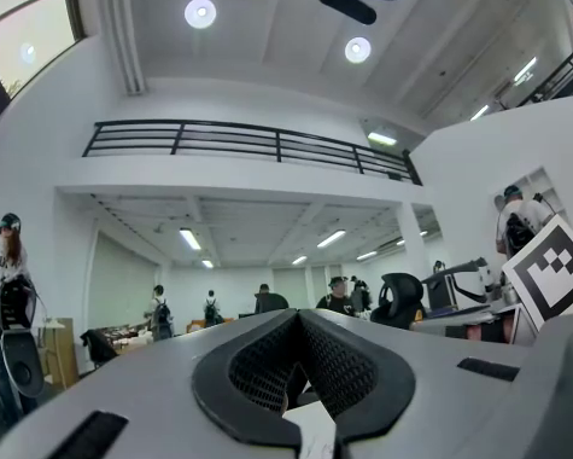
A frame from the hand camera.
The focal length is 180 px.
> Check if the point at (244, 238) is closer to camera than the point at (392, 313).
No.
> What distance is the point at (334, 271) from the camera at?
6.97 m.
> Depth comparison between the point at (197, 261) and the point at (326, 117): which is farther?
The point at (197, 261).
